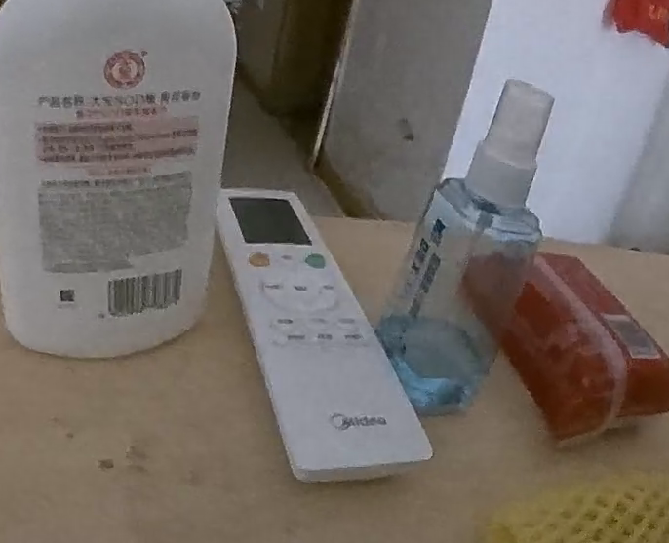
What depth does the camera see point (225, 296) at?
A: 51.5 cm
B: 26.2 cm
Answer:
B
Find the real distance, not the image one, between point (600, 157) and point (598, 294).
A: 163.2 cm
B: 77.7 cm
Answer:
A
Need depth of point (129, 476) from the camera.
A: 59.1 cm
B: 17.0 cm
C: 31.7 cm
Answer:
B
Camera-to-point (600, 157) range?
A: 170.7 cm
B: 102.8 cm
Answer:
A
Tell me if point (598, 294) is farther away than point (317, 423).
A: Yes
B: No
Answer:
A
